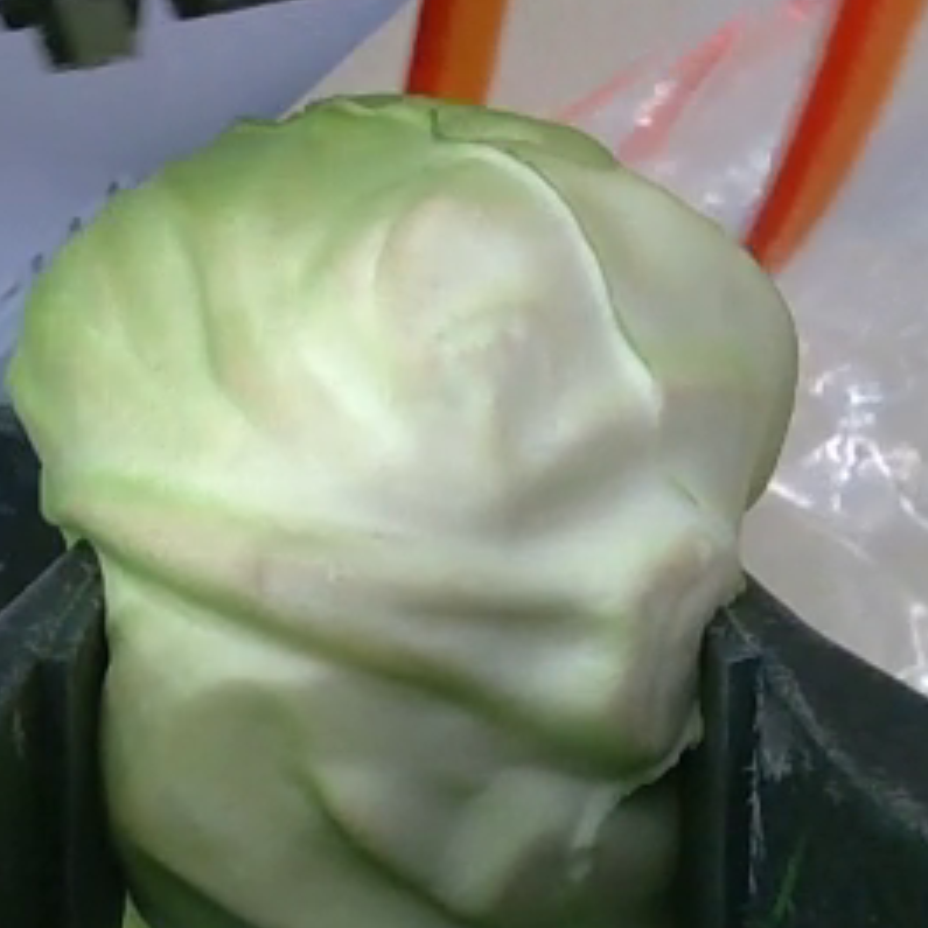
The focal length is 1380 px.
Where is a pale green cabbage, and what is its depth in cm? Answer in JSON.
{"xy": [400, 400], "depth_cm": 10.8}
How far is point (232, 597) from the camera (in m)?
0.106
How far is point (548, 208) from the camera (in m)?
0.116
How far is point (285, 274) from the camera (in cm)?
11.6
